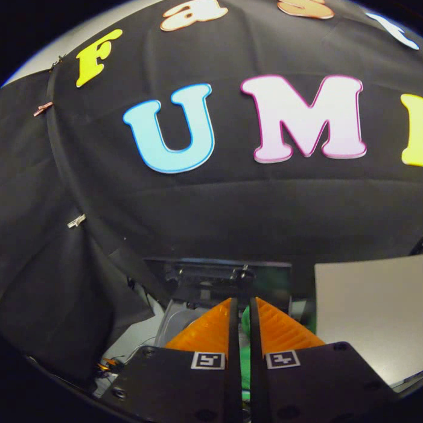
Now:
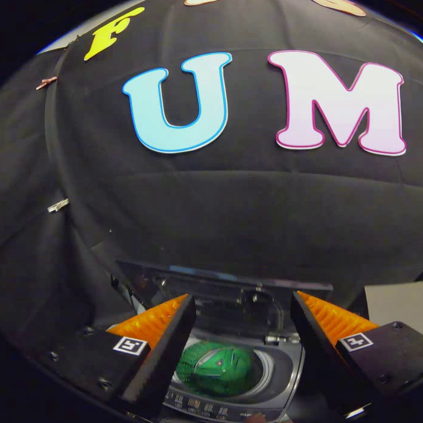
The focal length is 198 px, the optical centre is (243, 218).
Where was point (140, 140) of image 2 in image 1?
[146, 163]
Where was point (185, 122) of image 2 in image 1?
[181, 147]
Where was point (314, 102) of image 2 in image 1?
[281, 122]
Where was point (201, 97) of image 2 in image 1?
[191, 126]
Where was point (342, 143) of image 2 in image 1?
[307, 153]
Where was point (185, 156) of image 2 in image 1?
[185, 174]
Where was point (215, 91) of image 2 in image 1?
[202, 120]
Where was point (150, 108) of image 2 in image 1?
[151, 137]
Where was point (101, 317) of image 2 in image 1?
[121, 318]
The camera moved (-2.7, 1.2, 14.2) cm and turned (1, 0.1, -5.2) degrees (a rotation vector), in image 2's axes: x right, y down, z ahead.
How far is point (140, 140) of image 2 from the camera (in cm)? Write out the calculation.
In image 1: (146, 163)
Lens distortion: too large to triangulate
Depth by eye ≈ 45.5 cm
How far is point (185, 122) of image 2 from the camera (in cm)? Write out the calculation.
In image 1: (181, 147)
Lens distortion: too large to triangulate
Depth by eye ≈ 42.1 cm
